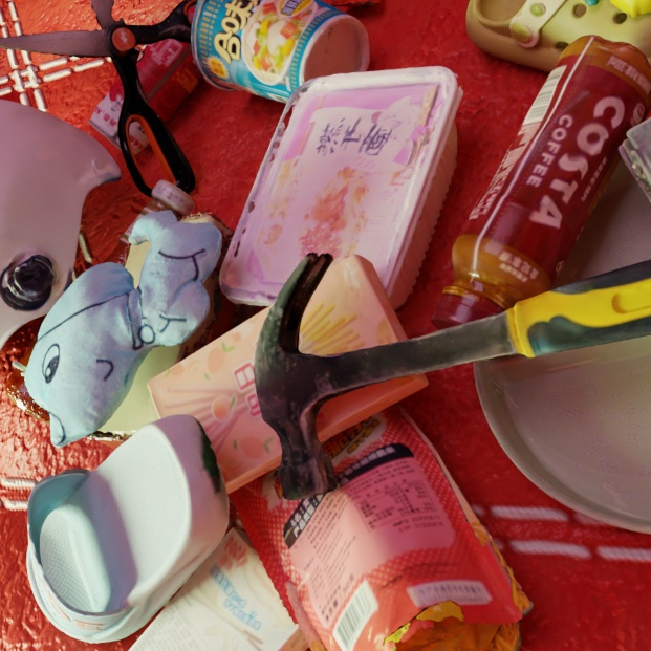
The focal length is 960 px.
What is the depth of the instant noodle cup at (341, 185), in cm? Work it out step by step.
Edge pixels: (222, 292), (456, 75)
Actual span ≈ 21.0 cm
Span in the image = sqrt((456 - 222)^2 + (292 - 75)^2) = 319 px
Distance = focal length * actual span / span in the image = 960 * 21.0 / 319 = 63.2 cm
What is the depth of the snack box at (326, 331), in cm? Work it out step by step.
Edge pixels: (158, 416), (385, 294)
Actual span ≈ 15.0 cm
Span in the image = sqrt((385 - 158)^2 + (416 - 294)^2) = 258 px
Distance = focal length * actual span / span in the image = 960 * 15.0 / 258 = 55.8 cm
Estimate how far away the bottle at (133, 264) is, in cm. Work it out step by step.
Edge pixels: (199, 213), (24, 414)
Actual span ≈ 20.6 cm
Span in the image = sqrt((199 - 24)^2 + (414 - 213)^2) = 267 px
Distance = focal length * actual span / span in the image = 960 * 20.6 / 267 = 74.1 cm
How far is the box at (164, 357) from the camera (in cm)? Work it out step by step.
Edge pixels: (186, 217), (143, 426)
Actual span ≈ 14.9 cm
Span in the image = sqrt((186 - 143)^2 + (426 - 217)^2) = 213 px
Distance = focal length * actual span / span in the image = 960 * 14.9 / 213 = 67.2 cm
